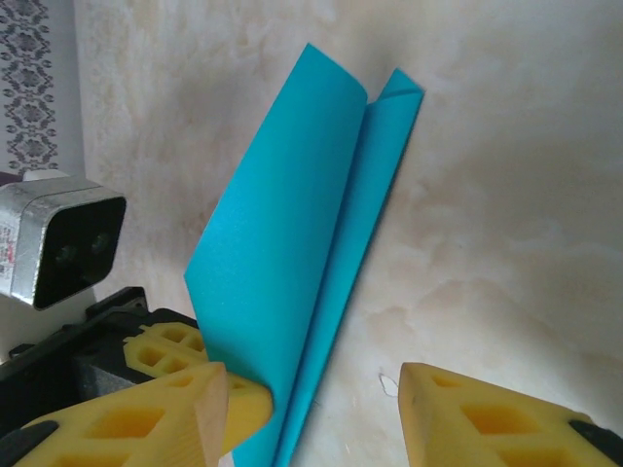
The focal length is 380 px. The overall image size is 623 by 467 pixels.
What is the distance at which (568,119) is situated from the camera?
90 mm

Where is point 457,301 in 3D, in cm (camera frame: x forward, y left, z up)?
(11.6, -4.4, -1.9)

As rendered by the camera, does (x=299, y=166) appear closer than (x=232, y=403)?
Yes

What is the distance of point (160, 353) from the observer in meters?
0.158

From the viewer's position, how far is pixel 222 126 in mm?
231

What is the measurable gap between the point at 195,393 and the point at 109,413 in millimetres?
15

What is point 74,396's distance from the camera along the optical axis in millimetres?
152

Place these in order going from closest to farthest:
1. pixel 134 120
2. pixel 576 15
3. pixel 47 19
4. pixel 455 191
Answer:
pixel 576 15
pixel 455 191
pixel 134 120
pixel 47 19

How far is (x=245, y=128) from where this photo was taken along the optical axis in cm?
20.9

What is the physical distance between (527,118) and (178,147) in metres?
0.252

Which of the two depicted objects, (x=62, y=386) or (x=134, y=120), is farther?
(x=134, y=120)

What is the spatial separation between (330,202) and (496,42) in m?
0.066

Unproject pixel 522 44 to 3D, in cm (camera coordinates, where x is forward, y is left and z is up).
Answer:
(9.6, -5.4, 4.9)

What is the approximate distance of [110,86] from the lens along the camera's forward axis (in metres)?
0.459

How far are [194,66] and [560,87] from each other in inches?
9.19

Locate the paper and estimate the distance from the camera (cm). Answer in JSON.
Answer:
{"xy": [292, 252], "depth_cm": 13.2}

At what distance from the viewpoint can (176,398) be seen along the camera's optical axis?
7.2cm

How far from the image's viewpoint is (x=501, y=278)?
0.342 ft
